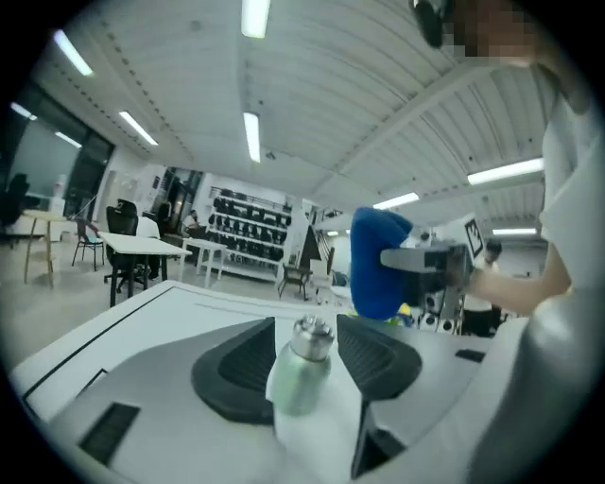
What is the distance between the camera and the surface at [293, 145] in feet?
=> Approximately 7.7 feet
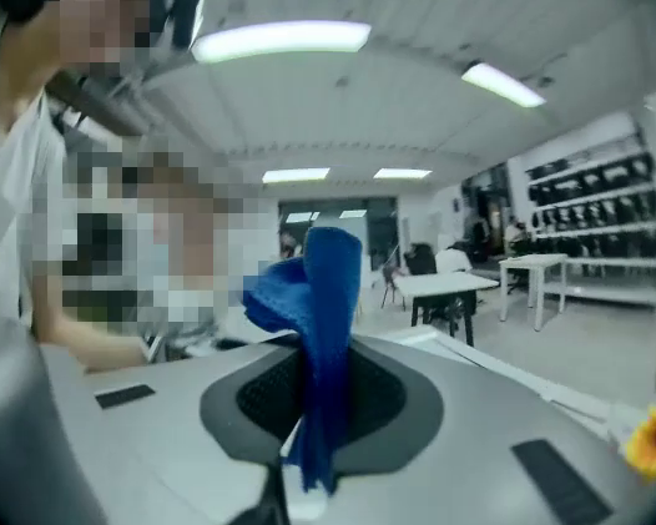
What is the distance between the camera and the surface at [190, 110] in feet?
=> Approximately 5.1 feet
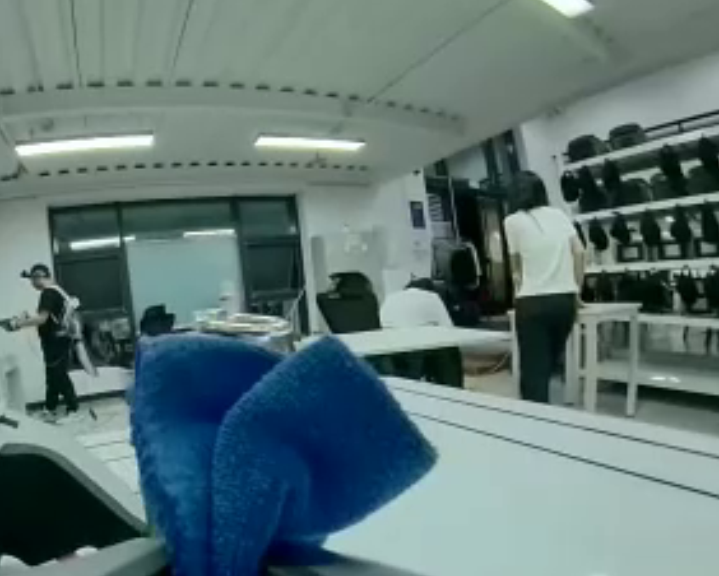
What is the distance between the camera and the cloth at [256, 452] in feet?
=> Approximately 0.3 feet
